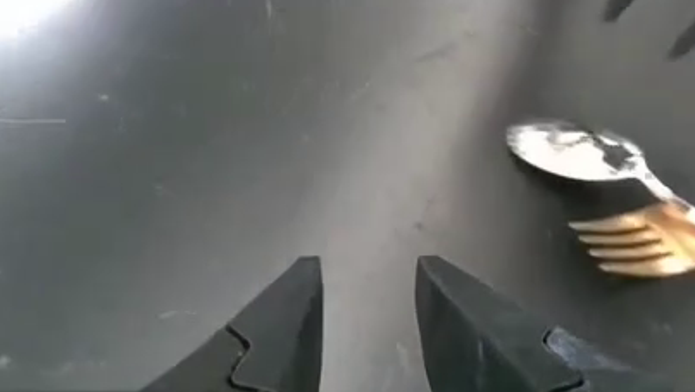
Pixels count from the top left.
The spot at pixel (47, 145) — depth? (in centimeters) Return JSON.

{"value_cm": 24.4}

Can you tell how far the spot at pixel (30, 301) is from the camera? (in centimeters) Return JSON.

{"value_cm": 20.1}

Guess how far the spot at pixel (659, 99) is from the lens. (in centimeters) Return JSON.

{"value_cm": 26.0}

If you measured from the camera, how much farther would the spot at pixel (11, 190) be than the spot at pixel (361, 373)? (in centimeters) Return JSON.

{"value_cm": 4.2}

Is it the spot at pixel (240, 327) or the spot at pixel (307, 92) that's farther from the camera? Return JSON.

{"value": "spot at pixel (307, 92)"}

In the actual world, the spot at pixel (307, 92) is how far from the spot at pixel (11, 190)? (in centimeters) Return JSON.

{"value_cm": 13.7}

